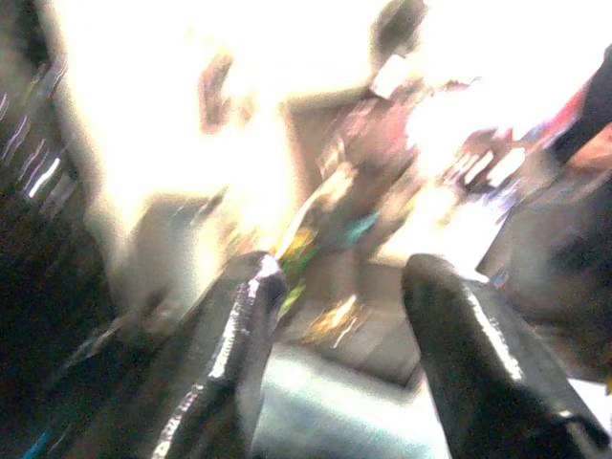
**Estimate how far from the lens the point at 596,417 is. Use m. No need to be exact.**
Estimated at 0.06 meters.

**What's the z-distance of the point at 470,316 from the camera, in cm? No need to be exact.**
7 centimeters from the camera.

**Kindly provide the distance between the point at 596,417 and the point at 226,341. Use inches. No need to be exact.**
I get 2 inches.

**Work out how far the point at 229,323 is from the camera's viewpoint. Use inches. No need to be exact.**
Around 3 inches.

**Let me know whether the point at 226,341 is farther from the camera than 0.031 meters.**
yes

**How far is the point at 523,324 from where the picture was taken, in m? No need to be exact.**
Roughly 0.07 meters from the viewpoint.

